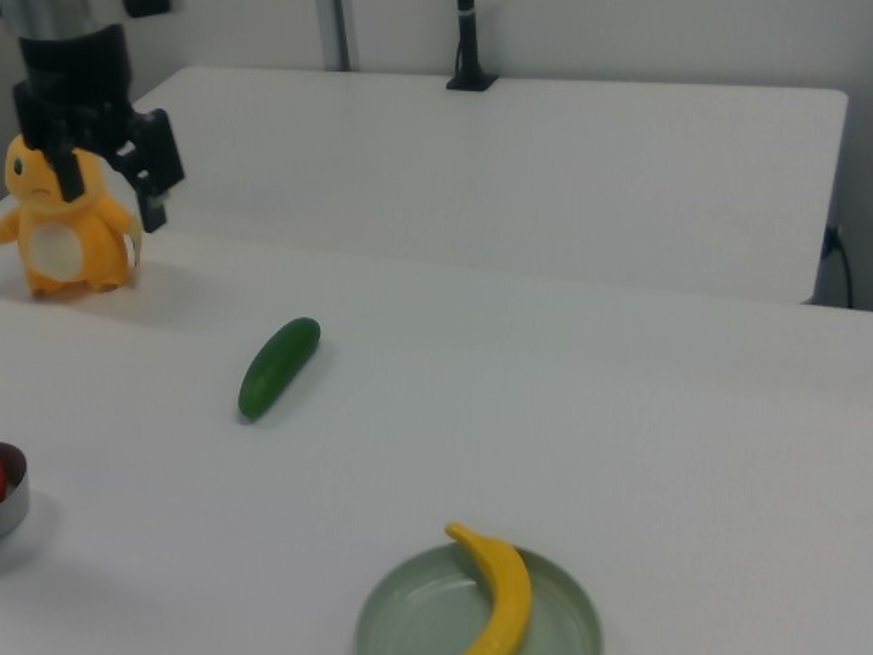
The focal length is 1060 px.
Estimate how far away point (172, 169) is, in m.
0.81
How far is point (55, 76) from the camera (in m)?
0.76
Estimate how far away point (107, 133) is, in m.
0.80
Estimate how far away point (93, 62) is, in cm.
75.5
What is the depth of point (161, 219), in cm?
83.6
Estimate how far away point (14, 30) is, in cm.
73.9
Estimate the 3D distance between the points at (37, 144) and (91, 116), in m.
0.09
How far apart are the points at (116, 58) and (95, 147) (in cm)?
7.3
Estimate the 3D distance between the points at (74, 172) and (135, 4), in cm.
19.0
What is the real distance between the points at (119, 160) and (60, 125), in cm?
5.6
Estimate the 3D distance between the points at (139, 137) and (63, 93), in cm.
6.1
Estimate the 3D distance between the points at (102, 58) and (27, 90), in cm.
10.6
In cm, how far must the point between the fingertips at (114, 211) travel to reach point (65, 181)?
4.8
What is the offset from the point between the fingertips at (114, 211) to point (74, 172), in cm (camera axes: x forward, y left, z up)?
0.9, 3.5, 3.3
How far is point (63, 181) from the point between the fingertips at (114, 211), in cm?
4.9
